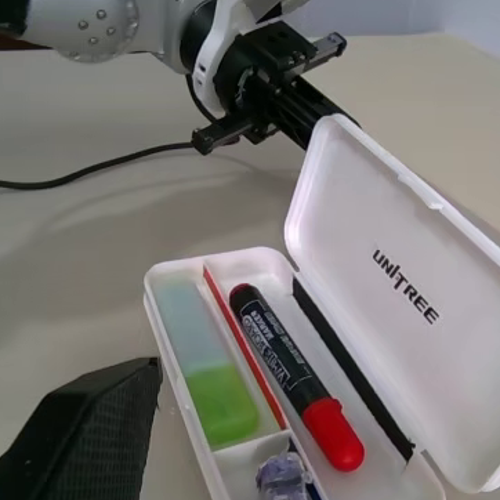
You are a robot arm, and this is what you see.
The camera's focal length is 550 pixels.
A curtain drawn sideways across the camera's view hides the green marker at [227, 410] sooner than the thin black strip. Was it drawn from the left or right?

Left.

If the thin black strip slid into the red marker at [319, 410], which way would the red marker at [319, 410] get knocked from the camera's view, right or left?

Left.

If I put my fingers on the left side of the red marker at [319, 410], from the camera's view, are they between the red marker at [319, 410] and the lid?

No.

Answer false or true: the green marker at [227, 410] is to the left of the lid.

True.

